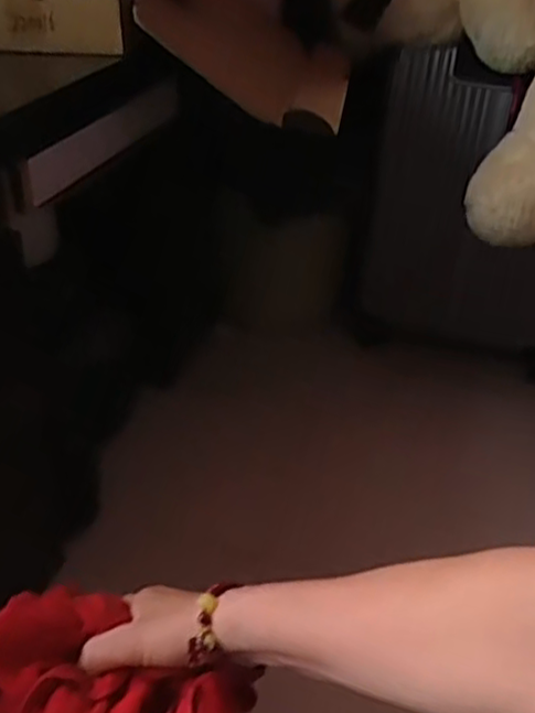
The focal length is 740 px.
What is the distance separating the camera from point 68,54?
101.1 centimetres

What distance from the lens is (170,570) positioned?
1.48 m

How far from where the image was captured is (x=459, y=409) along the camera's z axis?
5.505 feet

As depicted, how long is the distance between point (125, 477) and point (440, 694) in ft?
3.88

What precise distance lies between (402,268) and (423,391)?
290 mm

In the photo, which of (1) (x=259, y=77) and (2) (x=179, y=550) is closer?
(1) (x=259, y=77)

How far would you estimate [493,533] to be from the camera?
5.459 feet

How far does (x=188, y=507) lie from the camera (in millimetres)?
1559

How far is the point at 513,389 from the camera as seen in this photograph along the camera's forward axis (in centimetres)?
165.9

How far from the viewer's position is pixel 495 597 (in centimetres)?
34.7

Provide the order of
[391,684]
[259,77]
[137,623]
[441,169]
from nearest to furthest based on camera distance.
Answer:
1. [391,684]
2. [137,623]
3. [259,77]
4. [441,169]

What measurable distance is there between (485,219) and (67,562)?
89.9cm

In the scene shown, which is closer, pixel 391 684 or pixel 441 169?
pixel 391 684

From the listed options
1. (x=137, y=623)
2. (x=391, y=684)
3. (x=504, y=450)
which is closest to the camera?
(x=391, y=684)

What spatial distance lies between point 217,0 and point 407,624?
3.576 ft

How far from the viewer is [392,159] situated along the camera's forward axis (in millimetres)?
1449

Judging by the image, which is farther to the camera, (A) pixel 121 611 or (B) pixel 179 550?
(B) pixel 179 550

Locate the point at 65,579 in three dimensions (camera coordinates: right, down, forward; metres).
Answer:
(-0.317, 0.348, 1.140)

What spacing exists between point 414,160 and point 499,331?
0.45 meters

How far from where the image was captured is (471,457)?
1668 mm

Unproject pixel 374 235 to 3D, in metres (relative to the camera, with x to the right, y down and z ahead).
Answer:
(0.223, -0.256, 1.564)

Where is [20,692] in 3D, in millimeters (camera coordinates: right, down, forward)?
(-157, 213, 462)

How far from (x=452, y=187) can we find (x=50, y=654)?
1.24 meters
